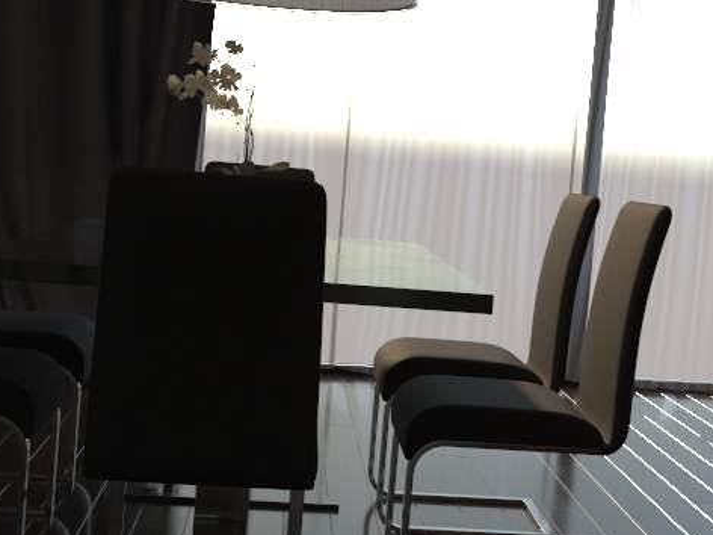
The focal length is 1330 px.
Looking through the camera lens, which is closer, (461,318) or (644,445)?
(644,445)

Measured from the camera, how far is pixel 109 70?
5907 mm

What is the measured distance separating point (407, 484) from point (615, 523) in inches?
47.7

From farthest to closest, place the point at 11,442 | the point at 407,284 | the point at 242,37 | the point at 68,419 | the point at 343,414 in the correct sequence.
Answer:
1. the point at 242,37
2. the point at 343,414
3. the point at 68,419
4. the point at 11,442
5. the point at 407,284

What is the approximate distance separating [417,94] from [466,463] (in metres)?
2.20

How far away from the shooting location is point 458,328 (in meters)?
6.33

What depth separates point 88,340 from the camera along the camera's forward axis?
12.2 feet

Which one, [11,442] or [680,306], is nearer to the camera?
[11,442]

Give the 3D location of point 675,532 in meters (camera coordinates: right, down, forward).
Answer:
(0.94, 0.78, 3.86)

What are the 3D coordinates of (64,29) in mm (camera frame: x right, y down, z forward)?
(-1241, -1018, 5765)

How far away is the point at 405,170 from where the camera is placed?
244 inches

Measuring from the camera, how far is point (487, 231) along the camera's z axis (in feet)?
20.6

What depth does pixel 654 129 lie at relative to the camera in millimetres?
6326

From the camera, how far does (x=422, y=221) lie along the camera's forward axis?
6203mm

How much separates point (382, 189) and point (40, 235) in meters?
3.02

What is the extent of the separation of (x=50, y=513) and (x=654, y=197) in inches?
155

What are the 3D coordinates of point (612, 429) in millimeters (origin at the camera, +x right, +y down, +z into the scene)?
(578, 367, 2977)

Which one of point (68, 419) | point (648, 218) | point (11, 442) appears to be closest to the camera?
point (648, 218)

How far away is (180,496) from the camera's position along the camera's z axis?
385cm

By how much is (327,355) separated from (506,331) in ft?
2.86

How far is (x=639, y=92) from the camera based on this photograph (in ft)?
20.9

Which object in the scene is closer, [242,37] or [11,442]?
[11,442]

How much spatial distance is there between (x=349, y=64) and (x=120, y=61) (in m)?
1.03
